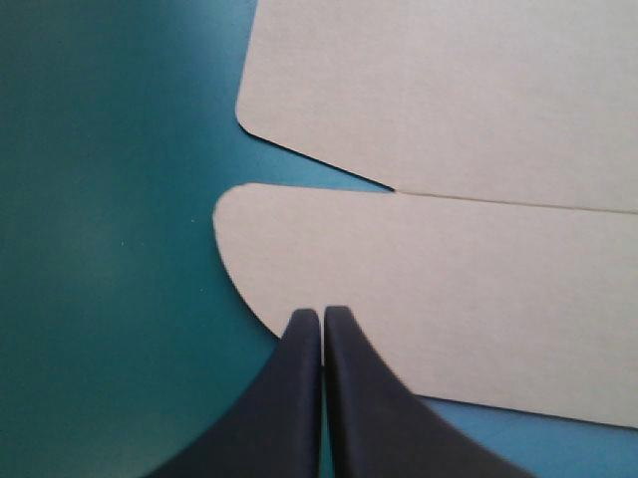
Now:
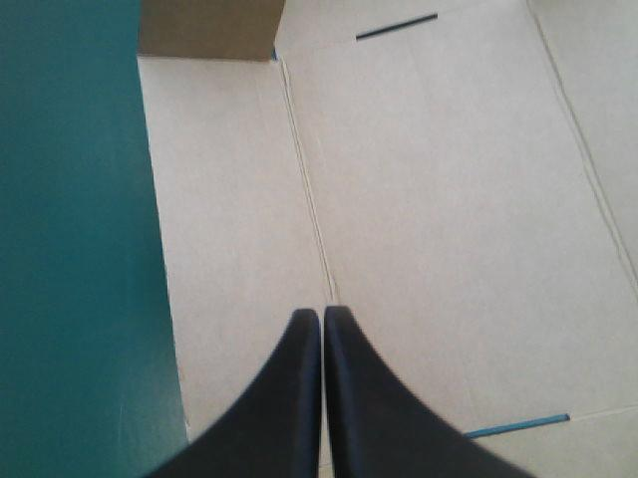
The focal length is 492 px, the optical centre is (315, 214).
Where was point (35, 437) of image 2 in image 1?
out of view
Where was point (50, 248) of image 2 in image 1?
out of view
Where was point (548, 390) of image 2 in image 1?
[516, 258]
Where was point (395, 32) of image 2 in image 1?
out of view
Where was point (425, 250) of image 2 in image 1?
[370, 123]
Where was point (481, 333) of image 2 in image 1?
[436, 202]
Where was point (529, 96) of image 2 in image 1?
out of view
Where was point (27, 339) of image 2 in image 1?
out of view
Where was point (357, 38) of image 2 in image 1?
out of view
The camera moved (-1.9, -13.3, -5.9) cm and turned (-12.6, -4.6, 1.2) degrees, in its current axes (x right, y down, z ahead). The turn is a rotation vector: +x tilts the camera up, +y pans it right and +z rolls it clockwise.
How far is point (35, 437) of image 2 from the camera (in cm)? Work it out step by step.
Same point in image 1: out of view, so can't triangulate
Depth ≈ 33.2 cm
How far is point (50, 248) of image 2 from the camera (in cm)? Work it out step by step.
Same point in image 1: out of view, so can't triangulate
Depth ≈ 36.2 cm
